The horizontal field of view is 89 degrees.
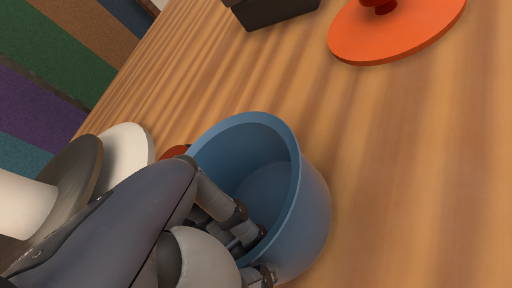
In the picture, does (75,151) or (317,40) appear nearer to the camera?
(317,40)

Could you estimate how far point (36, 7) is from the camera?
1.196m

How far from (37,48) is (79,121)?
36.8cm

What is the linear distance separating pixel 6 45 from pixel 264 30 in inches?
51.15

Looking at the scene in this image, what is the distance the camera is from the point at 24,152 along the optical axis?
1179 millimetres

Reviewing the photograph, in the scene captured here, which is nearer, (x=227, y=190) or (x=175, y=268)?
(x=175, y=268)

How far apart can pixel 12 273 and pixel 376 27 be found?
341mm

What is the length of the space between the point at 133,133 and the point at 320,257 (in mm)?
422

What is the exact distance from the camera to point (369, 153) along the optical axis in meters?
0.234

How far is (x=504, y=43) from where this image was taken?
217 mm

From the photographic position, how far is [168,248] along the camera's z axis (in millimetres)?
89

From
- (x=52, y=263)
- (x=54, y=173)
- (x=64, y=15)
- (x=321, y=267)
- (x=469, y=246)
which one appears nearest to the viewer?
(x=52, y=263)

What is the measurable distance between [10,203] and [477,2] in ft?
2.122

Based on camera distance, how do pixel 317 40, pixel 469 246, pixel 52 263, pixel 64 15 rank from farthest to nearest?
pixel 64 15 > pixel 317 40 > pixel 469 246 > pixel 52 263

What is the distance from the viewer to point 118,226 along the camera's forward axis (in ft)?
0.267

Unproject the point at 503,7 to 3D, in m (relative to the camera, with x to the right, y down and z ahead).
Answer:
(0.222, -0.123, 0.233)

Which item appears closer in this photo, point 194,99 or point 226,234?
point 226,234

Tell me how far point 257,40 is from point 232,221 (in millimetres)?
379

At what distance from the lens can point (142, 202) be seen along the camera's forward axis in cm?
9.4

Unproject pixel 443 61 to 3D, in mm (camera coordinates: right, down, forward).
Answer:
(173, -76, 239)

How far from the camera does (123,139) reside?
495 mm

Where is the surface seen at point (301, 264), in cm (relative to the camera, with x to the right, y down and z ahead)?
(3.4, 9.1, 19.5)

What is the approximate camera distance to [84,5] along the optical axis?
134.1 cm
